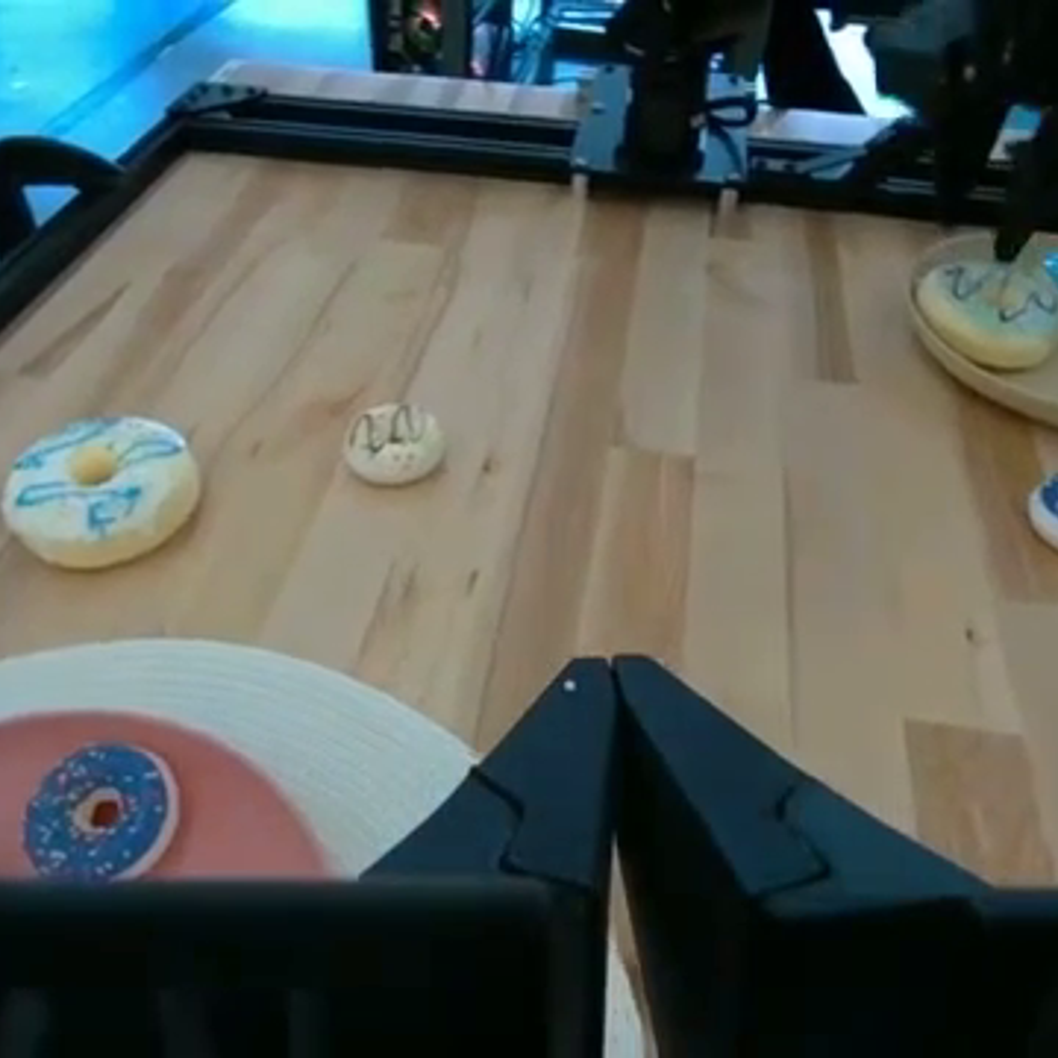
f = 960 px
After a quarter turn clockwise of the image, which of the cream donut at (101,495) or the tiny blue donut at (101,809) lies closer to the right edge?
The cream donut

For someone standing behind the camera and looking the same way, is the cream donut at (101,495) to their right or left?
Left

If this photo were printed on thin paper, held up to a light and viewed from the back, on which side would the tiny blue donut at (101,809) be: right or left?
Right

